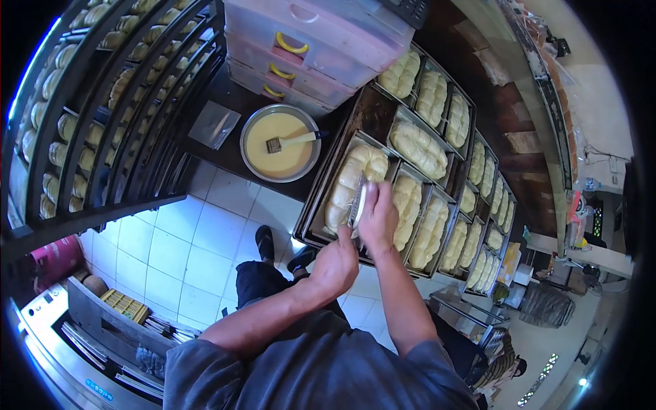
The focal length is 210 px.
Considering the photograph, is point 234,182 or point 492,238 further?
point 234,182

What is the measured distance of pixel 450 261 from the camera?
72.3 centimetres

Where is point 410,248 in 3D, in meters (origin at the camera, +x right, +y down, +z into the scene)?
(0.245, 0.103, 0.521)

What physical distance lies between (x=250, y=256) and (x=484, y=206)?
4.679 feet

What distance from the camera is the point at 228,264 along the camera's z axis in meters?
1.306

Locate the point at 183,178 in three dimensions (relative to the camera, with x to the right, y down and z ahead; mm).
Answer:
(-778, -177, 1015)

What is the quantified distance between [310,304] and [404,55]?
67.2cm

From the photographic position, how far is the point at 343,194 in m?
0.434

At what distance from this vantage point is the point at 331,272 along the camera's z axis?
33.0 centimetres

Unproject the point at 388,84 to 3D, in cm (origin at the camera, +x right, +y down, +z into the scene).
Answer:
(17.7, -31.8, 44.4)

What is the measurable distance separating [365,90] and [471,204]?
0.675 m

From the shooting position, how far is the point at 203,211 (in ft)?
4.009

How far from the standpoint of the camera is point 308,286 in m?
0.330

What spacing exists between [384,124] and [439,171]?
209mm

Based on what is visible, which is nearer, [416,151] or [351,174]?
[351,174]

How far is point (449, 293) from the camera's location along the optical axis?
2.225 meters

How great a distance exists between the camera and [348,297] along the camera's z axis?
1656 mm

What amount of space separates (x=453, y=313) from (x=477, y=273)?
1510 millimetres

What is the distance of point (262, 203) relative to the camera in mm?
1312

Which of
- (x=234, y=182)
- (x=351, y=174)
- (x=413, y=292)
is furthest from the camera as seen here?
(x=234, y=182)

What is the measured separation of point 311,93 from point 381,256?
0.348 metres

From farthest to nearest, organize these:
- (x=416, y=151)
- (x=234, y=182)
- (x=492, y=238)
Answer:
(x=234, y=182)
(x=492, y=238)
(x=416, y=151)

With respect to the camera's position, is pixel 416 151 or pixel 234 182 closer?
pixel 416 151
